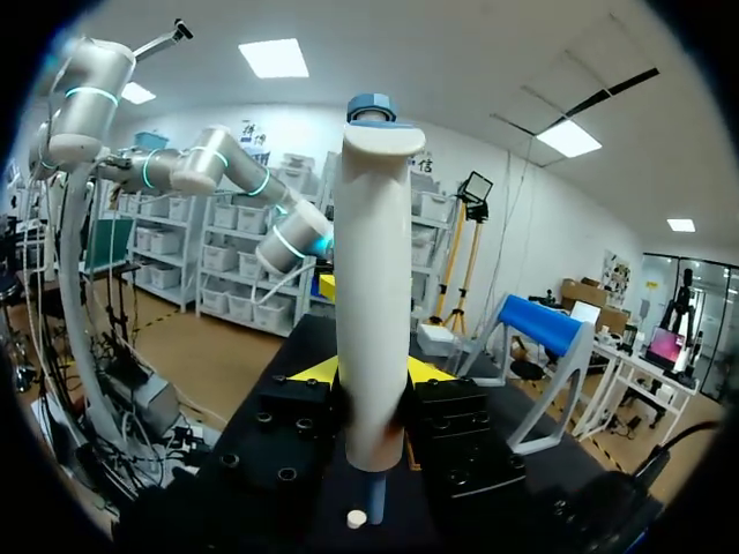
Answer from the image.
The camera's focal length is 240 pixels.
<question>What's the as-the-crow-flies distance from the spot at pixel (461,79) to the spot at pixel (183,188)?
A: 2.17 m
B: 4.09 m</question>
<answer>A</answer>
<question>Could you estimate how far the spot at pixel (461,79) is from the camera?
A: 0.76 m
B: 1.52 m
C: 0.38 m
D: 3.04 m</question>
<answer>B</answer>
<question>Need depth of the spot at pixel (442,184) from the camera.
A: 1.55 m
B: 0.57 m
C: 0.94 m
D: 2.55 m</question>
<answer>D</answer>
<question>How far from the camera would you say the spot at pixel (209,117) is?
A: 4.20 m
B: 7.71 m
C: 2.29 m
D: 1.25 m</question>
<answer>C</answer>
